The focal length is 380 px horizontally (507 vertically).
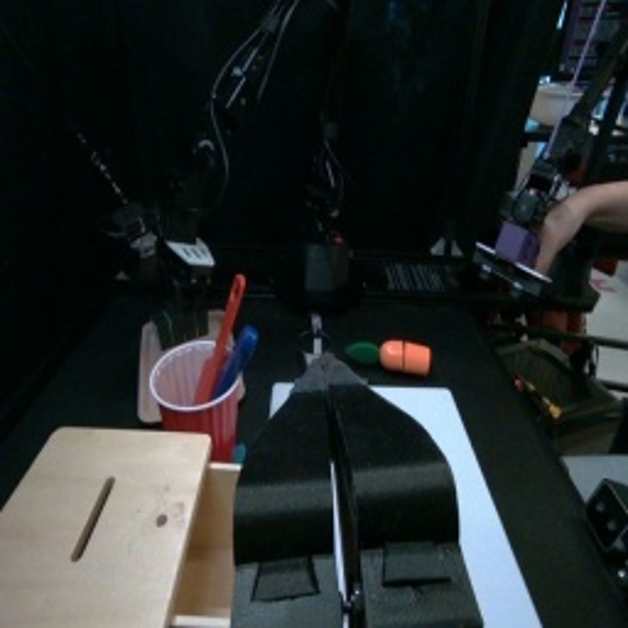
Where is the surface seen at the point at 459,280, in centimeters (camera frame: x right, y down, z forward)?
(33.1, -6.8, 85.9)

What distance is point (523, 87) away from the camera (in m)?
0.808

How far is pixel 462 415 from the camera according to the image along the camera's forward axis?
544 mm

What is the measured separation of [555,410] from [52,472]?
2.926 feet

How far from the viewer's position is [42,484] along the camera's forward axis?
0.301 meters

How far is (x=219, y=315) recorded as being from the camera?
2.307ft

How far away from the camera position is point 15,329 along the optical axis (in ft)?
1.786

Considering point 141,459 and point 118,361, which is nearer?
point 141,459

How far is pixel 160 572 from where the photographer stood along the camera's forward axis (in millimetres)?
257

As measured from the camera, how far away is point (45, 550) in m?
0.264

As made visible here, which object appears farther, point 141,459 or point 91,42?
point 91,42

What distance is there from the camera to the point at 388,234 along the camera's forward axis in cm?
94.4

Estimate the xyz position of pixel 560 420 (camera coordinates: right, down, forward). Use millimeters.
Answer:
(531, 162, 808)

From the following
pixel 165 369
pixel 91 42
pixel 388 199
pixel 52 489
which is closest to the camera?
pixel 52 489

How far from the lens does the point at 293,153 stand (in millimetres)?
873

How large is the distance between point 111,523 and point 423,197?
0.828m

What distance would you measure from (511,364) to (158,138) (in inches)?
36.97

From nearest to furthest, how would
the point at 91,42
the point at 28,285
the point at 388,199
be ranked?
the point at 28,285, the point at 91,42, the point at 388,199

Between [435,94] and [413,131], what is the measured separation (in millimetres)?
72

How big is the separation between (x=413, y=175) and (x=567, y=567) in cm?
67.4

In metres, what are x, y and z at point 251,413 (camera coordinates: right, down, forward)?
(-0.089, 0.098, 0.534)

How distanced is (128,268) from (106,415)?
1.283 ft

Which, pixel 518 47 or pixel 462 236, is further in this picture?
pixel 462 236
